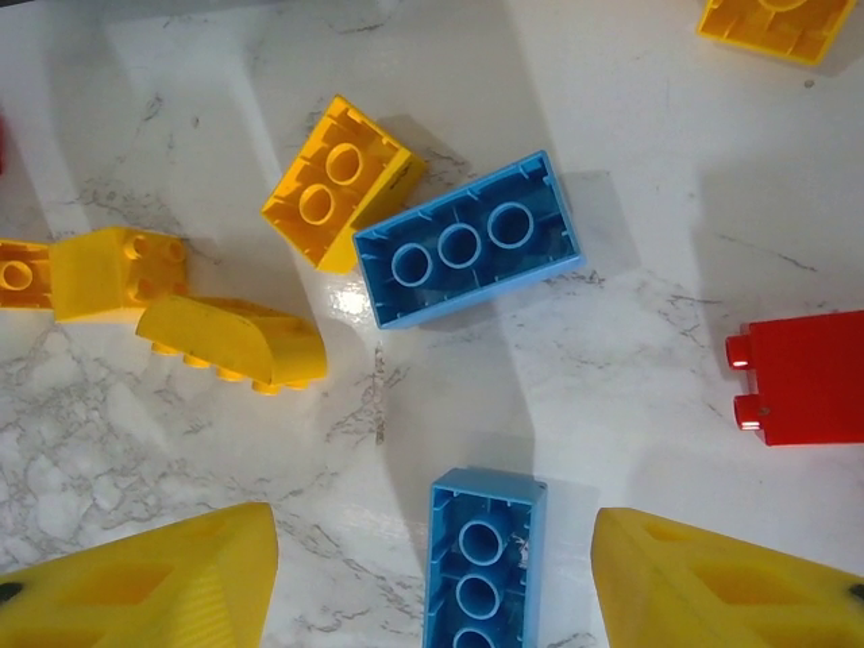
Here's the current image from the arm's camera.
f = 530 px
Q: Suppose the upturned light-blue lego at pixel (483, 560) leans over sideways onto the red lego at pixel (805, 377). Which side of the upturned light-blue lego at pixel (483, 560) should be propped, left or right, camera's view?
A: right
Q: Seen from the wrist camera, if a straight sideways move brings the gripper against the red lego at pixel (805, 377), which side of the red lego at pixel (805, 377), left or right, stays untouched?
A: right
